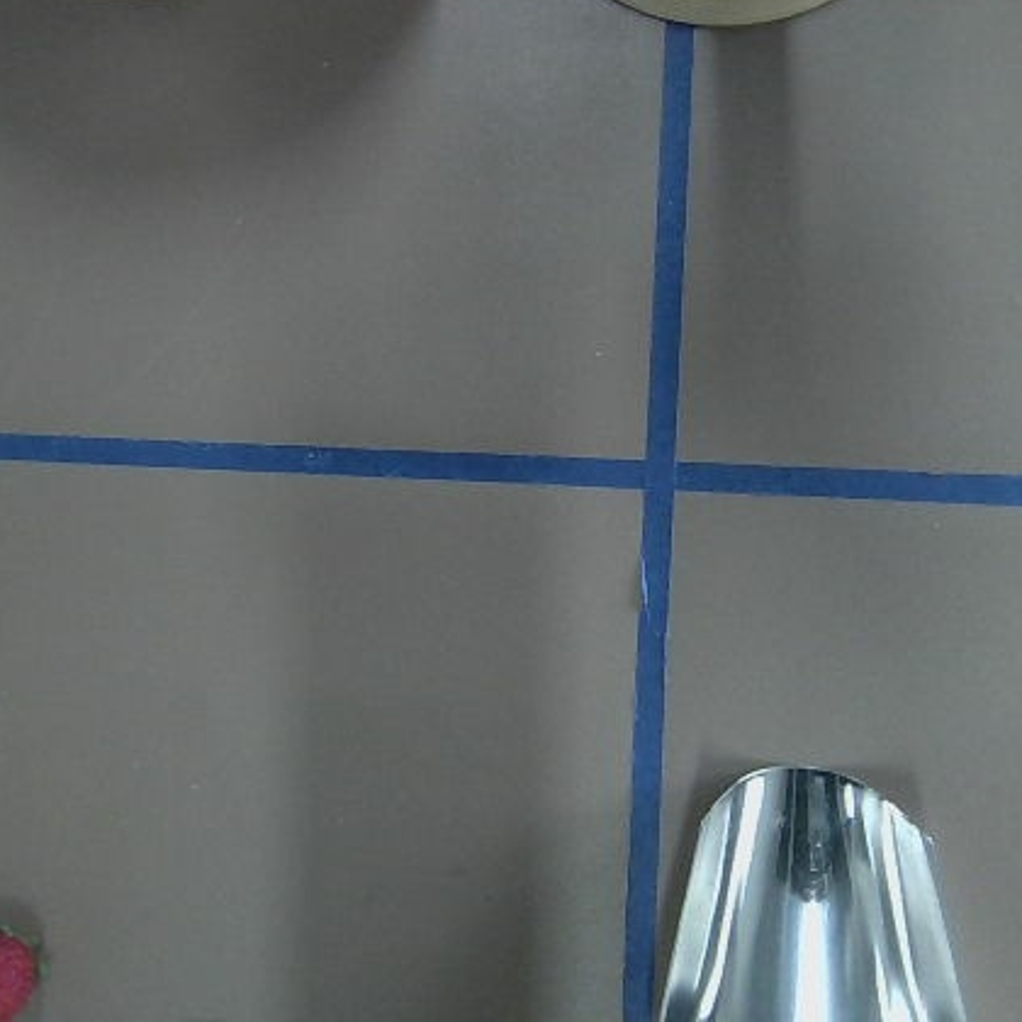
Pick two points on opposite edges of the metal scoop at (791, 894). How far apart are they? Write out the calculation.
Actual span ≈ 7.8 cm
Endpoints: (687, 894), (938, 894)
Span in pixels = 938 - 687 = 251 px
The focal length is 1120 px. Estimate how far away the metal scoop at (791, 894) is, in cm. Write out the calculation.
Distance = focal length · actual span / span in pixels = 1120 · 7.8 / 251 = 34.8 cm
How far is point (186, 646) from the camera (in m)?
0.40
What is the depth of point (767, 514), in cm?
37.9
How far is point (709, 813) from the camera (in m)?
0.37
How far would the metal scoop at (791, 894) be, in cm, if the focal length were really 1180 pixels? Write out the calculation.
Distance = focal length · actual span / span in pixels = 1180 · 7.8 / 251 = 36.7 cm
